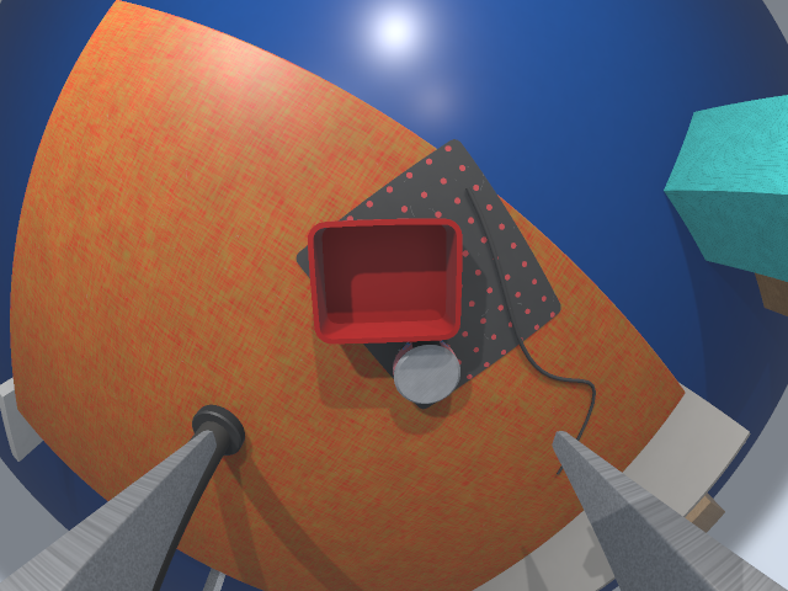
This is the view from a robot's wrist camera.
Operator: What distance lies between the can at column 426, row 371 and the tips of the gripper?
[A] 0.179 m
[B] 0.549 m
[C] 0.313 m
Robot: C
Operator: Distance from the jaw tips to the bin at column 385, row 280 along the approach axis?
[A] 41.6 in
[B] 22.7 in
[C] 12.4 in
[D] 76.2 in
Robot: C
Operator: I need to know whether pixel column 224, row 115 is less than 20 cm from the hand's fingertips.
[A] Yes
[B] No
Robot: B
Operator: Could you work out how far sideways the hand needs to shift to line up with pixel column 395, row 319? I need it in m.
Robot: right by 0.013 m
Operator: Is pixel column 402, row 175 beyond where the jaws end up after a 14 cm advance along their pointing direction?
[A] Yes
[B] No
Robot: A
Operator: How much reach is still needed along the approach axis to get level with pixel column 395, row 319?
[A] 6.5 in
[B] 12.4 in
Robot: B
